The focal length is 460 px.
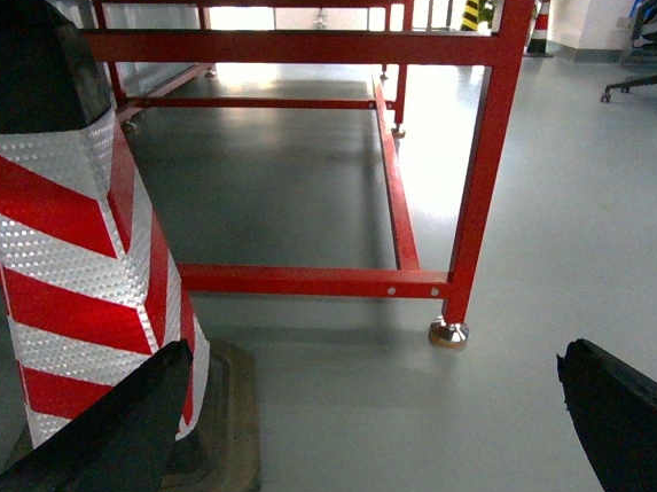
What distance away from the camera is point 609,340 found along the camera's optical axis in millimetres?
929

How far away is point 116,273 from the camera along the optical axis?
0.501m

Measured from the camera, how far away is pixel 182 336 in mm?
652

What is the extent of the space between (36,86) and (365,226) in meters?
0.982

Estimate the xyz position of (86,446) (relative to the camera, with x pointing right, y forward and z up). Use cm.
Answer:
(-3.5, 6.7, -2.9)

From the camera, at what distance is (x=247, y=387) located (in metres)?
0.783

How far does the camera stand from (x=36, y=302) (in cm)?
49.9

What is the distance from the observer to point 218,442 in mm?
688

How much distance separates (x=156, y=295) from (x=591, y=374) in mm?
548

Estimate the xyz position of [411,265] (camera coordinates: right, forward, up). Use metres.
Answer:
(0.162, 0.908, -0.039)

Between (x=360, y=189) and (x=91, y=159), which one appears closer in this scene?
(x=91, y=159)

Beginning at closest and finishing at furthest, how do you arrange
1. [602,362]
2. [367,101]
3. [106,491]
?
1. [106,491]
2. [602,362]
3. [367,101]

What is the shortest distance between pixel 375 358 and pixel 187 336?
0.373 m

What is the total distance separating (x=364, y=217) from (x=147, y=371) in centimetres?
130.3

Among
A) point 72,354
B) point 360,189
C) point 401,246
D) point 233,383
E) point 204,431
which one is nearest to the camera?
point 72,354

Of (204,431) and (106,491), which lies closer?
(106,491)

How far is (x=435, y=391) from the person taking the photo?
2.667ft

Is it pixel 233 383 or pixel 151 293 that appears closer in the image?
pixel 151 293

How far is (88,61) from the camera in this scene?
474mm

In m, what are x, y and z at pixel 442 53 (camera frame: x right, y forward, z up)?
(0.150, 0.609, 0.255)

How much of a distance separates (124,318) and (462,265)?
56.3 centimetres

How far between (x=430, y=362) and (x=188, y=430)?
18.05 inches

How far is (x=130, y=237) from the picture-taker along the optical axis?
518mm
